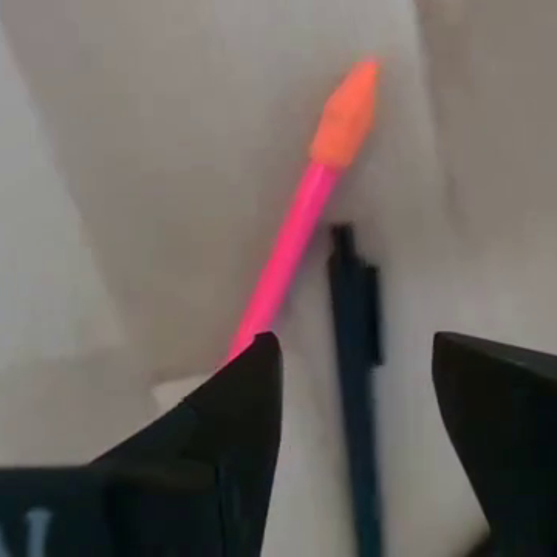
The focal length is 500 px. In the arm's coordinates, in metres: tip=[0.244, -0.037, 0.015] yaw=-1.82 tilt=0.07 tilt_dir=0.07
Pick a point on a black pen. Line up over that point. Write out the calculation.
Black pen: pixel (356, 364)
Where the gripper would land: (356, 316)
Error right in the image ≈ 0.000 m
Error up in the image ≈ -0.015 m
Image right, in the arm's axes = (cos(yaw), sin(yaw)) = (cos(-1.82), sin(-1.82)) = (-0.247, -0.969)
Image up, in the arm's axes = (-sin(yaw), cos(yaw)) = (0.969, -0.247)
Move = error right × image right + error up × image up = 0.000 × (-0.247, -0.969) + (-0.015) × (0.969, -0.247) = (-0.015, 0.004) m
Target = tip + move = (0.244, -0.037) + (-0.015, 0.004) = (0.229, -0.033) m
Distance to move = √((-0.015)² + 0.004²) = 0.016 m
Lined up before the move (within 0.02 m)? 0.016 < 0.02, so yes
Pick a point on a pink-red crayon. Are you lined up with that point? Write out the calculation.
Pink-red crayon: pixel (291, 246)
Where the gripper would land: (356, 316)
Error right in the image ≈ -0.018 m
Error up in the image ≈ 0.020 m
Image right, in the arm's axes = (cos(yaw), sin(yaw)) = (cos(-1.82), sin(-1.82)) = (-0.247, -0.969)
Image up, in the arm's axes = (-sin(yaw), cos(yaw)) = (0.969, -0.247)
Move = error right × image right + error up × image up = -0.018 × (-0.247, -0.969) + 0.020 × (0.969, -0.247) = (0.024, 0.013) m
Target = tip + move = (0.244, -0.037) + (0.024, 0.013) = (0.268, -0.024) m
Distance to move = √(0.024² + 0.013²) = 0.027 m
Lined up (within 0.02 m)? 0.027 ≥ 0.02, so no
